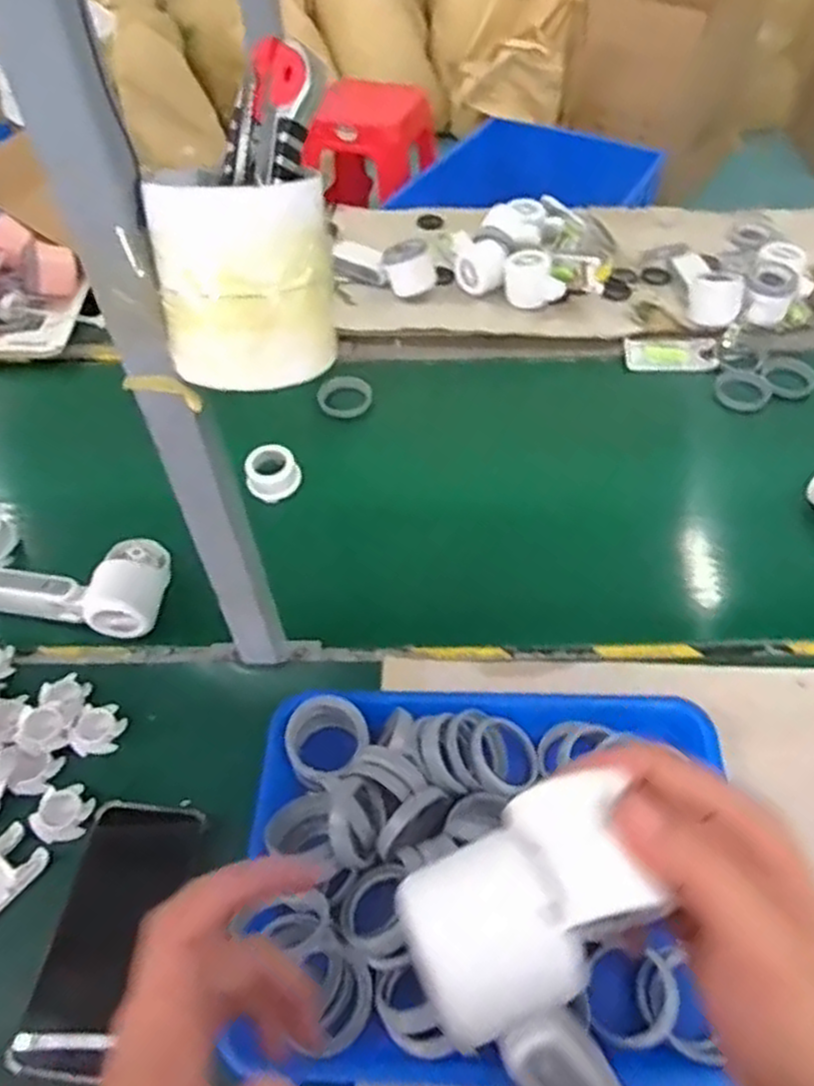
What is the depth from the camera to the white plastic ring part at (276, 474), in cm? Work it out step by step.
Edges: (274, 444), (274, 504)
True size parallel to the image plane ≈ 6.0 cm
Size in the image = 504 − 444 = 60 px
Focal length ≈ 760 px
Distance from the camera = focal length × true size ÷ size in the image = 760 × 6.0 ÷ 60 = 76.0 cm
